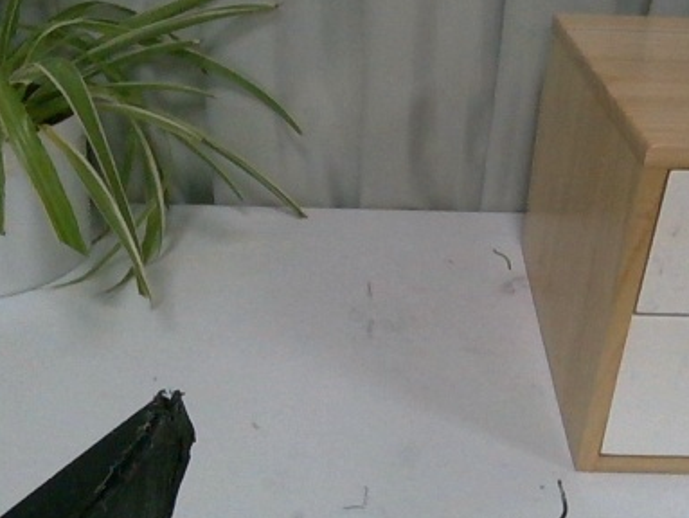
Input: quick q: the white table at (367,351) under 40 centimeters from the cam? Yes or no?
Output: No
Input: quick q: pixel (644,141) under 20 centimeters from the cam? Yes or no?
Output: No
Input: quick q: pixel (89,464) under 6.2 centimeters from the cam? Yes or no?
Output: No
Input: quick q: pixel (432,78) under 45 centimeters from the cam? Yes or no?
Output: No
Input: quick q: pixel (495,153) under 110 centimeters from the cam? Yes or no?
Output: Yes
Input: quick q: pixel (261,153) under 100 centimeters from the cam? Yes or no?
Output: Yes
